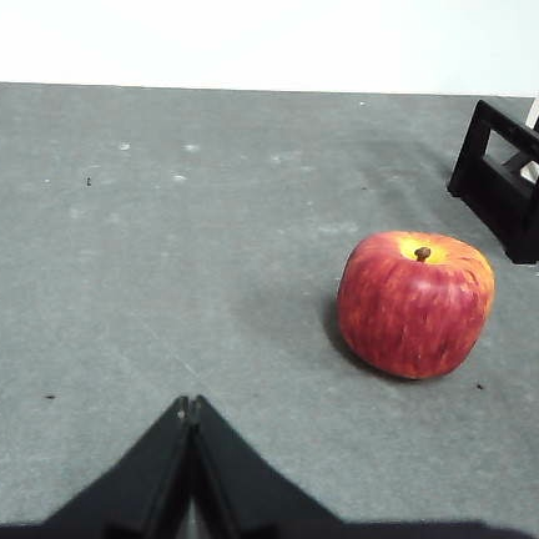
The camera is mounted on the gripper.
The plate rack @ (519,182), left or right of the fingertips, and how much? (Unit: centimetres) right by 23.8 cm
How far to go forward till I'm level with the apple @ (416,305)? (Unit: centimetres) 12.9 cm
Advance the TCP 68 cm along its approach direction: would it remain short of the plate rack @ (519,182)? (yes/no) no
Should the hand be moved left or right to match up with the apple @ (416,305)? right
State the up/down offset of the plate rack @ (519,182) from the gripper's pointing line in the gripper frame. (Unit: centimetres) up by 0.7 cm
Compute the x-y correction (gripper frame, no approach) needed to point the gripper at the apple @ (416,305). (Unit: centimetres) right by 10.4 cm; down by 2.2 cm
